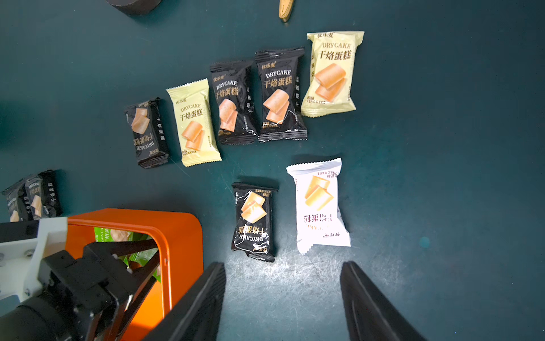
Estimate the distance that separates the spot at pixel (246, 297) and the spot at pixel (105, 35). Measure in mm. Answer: 401 mm.
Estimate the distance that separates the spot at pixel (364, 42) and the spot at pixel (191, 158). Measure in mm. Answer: 230 mm.
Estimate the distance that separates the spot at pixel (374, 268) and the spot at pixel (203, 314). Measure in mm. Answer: 185 mm.
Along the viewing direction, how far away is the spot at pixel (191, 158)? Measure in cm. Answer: 24.1 cm.
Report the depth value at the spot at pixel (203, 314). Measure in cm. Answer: 7.6 cm.
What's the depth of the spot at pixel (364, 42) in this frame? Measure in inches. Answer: 7.7 in.
